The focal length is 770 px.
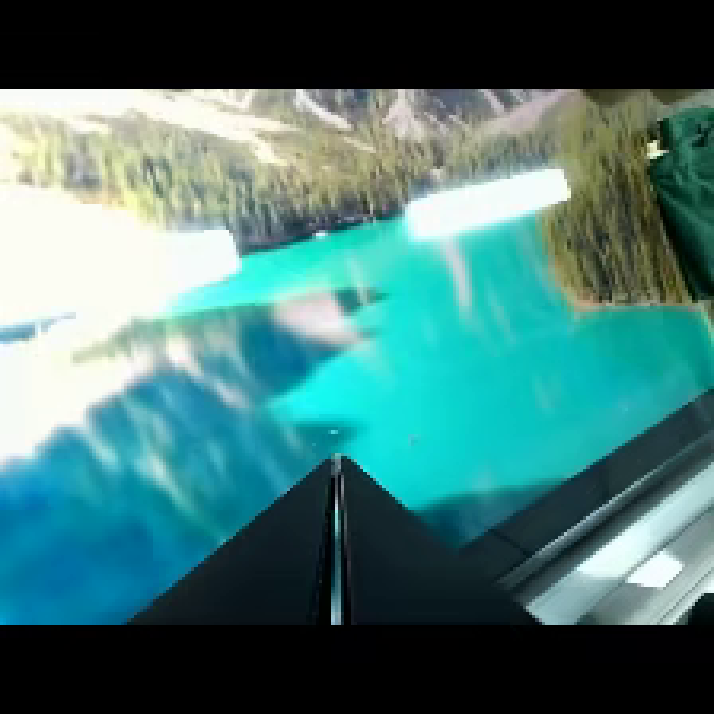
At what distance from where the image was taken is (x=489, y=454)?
27.23 inches

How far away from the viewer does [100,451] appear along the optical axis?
491mm

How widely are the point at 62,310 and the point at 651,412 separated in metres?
0.642

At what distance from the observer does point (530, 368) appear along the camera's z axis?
0.741 meters

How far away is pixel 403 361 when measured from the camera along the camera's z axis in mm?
649

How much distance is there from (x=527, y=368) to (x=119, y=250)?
0.407 m

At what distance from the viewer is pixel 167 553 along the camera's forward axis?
507 millimetres

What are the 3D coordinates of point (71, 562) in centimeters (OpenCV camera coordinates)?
(-16.0, 11.9, 47.1)

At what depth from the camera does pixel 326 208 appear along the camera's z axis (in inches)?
24.58

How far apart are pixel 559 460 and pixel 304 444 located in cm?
29.4

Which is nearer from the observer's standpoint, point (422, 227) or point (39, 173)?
point (39, 173)

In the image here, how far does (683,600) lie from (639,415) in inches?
7.62

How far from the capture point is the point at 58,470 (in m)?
0.474

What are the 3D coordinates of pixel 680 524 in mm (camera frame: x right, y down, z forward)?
(365, 163, 804)

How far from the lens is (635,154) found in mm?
901

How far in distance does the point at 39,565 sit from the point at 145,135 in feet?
0.976

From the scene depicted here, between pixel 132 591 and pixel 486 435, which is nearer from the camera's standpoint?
pixel 132 591

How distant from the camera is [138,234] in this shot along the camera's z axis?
52.6cm

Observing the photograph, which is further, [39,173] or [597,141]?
[597,141]

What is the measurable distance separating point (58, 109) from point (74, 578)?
304 millimetres

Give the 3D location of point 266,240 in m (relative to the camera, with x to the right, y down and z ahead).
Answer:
(-0.051, -0.098, 0.586)
